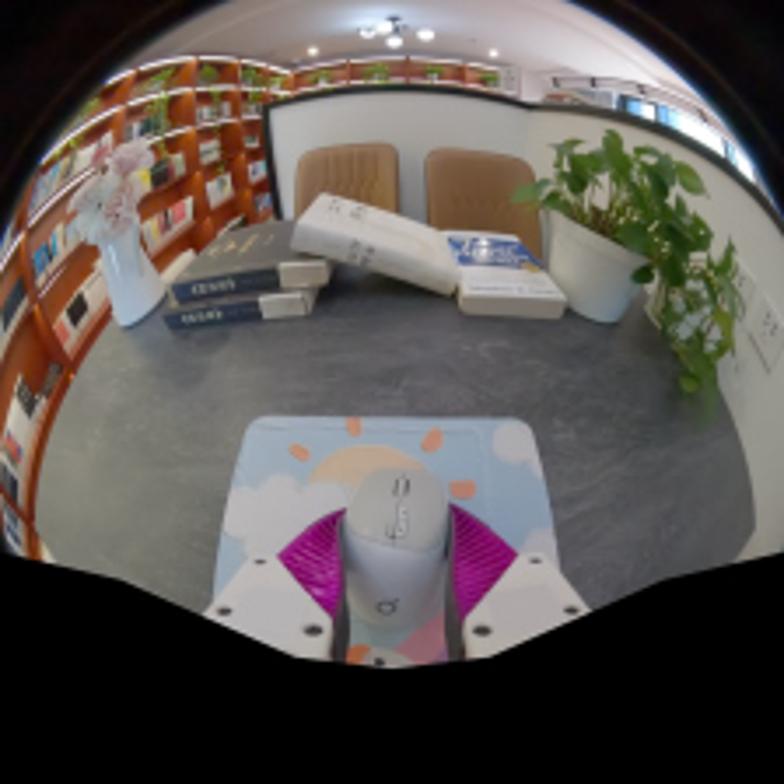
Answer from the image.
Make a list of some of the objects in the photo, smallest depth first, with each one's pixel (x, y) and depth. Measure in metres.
thick white book: [341, 229]; 0.319 m
dark gray book: [253, 257]; 0.346 m
dark gray book: [250, 306]; 0.347 m
thick white book: [498, 274]; 0.368 m
brown leather chair: [467, 190]; 0.795 m
brown leather chair: [362, 173]; 0.958 m

